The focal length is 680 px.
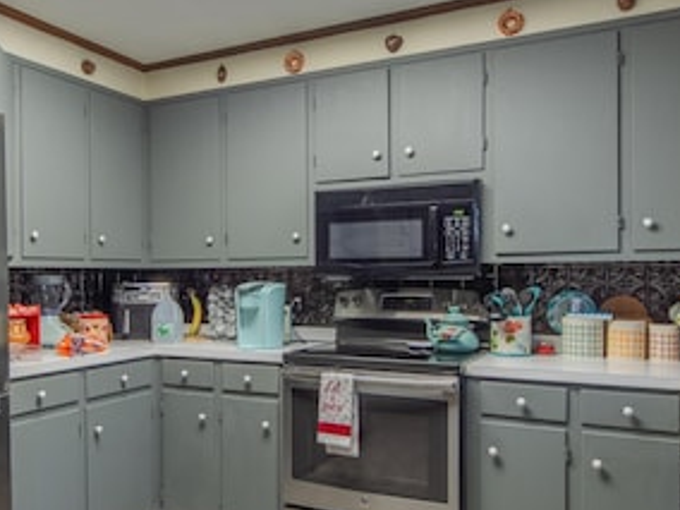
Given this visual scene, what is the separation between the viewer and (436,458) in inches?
104

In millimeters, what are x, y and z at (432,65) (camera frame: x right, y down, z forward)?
(390, -837, 3139)

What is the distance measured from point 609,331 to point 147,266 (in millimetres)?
2312

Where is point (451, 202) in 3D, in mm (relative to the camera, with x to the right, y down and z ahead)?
(462, -223, 3039)

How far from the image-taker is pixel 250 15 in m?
3.11

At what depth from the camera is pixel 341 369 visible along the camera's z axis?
2807mm

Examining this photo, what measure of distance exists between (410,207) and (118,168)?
1.55 m

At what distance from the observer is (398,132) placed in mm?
3191

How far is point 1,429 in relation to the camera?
2083 mm

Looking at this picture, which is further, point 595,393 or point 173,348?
point 173,348

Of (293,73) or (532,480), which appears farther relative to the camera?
(293,73)

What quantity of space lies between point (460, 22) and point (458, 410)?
1672 millimetres

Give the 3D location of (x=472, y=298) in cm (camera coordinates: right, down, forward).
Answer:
(58, 20, 317)

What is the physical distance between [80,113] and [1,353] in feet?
5.08

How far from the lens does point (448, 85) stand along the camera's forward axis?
3.11 metres

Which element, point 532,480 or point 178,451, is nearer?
point 532,480

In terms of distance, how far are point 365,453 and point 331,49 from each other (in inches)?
74.9

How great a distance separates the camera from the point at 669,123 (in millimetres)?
2780

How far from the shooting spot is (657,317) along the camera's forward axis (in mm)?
2991

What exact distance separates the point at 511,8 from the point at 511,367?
4.93 feet

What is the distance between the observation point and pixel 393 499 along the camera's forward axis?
271 centimetres
